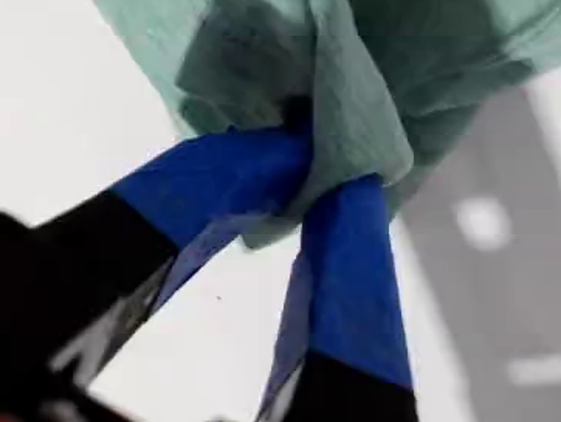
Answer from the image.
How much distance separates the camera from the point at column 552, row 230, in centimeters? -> 20.1 cm
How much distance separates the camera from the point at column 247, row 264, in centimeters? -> 26.1 cm
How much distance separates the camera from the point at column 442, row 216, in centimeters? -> 21.6 cm
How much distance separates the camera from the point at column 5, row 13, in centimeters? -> 27.2 cm
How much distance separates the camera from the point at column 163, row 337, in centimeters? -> 29.8 cm
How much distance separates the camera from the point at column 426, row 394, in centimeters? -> 24.5 cm
